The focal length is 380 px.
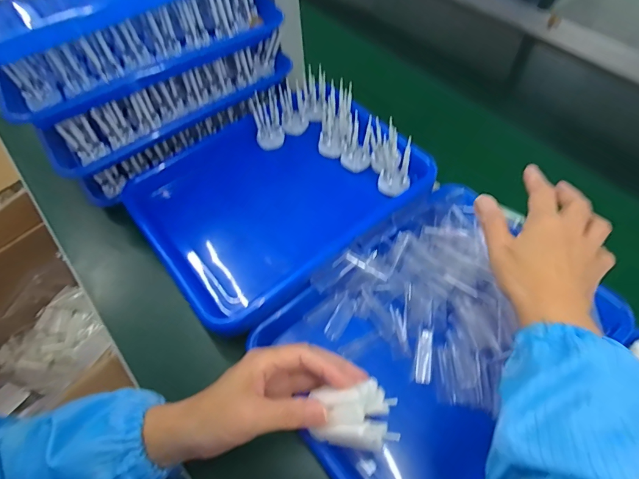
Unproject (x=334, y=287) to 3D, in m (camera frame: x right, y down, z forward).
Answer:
(0.017, 0.054, 0.427)

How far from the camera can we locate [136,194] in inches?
19.22

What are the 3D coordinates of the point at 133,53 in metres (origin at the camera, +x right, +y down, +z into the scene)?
(-0.220, -0.219, 0.451)

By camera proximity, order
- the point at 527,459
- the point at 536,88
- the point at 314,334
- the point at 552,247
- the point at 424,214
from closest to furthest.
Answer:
the point at 527,459 < the point at 552,247 < the point at 314,334 < the point at 424,214 < the point at 536,88

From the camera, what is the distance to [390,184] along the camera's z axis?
474 mm

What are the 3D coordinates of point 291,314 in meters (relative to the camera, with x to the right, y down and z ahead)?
(-0.031, 0.082, 0.419)

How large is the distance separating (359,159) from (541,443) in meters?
0.363

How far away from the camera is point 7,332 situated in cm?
83.3

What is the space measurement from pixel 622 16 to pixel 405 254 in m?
1.026

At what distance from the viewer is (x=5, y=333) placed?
0.831 m

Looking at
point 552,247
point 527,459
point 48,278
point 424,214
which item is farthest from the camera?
point 48,278

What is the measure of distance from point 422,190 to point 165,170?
1.080ft

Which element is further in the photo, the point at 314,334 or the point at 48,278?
the point at 48,278

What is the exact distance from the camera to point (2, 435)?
1.038 ft

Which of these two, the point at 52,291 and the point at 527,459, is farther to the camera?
the point at 52,291

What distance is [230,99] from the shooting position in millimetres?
509

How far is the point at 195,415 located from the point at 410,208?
0.319 meters

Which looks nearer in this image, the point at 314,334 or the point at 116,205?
the point at 314,334

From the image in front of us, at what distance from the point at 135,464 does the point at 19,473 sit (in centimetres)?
8.5

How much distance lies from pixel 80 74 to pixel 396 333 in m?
0.448

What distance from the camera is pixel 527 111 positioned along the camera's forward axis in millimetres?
1354

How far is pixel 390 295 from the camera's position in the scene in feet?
1.385

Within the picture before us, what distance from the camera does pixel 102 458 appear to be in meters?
0.291
